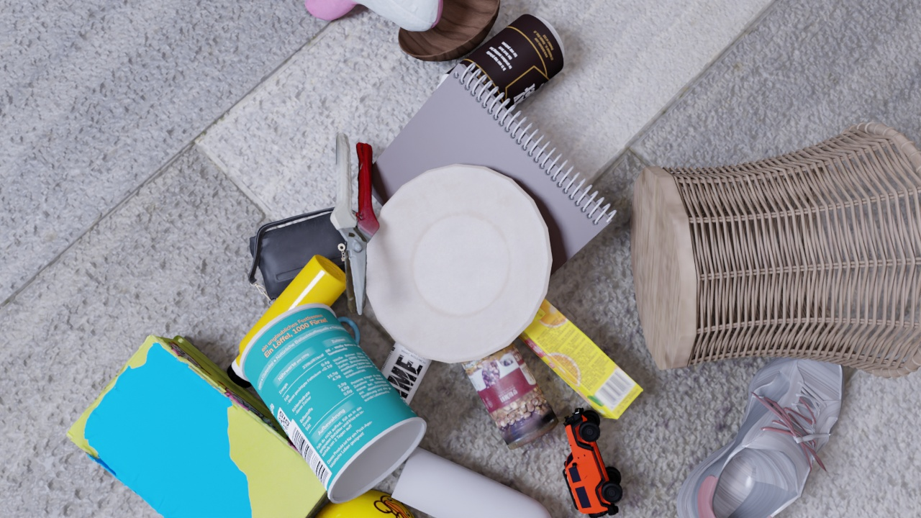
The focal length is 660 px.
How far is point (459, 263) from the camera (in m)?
0.622
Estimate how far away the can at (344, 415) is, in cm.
58.3
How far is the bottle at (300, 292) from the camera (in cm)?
63.3
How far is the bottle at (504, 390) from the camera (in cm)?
64.4
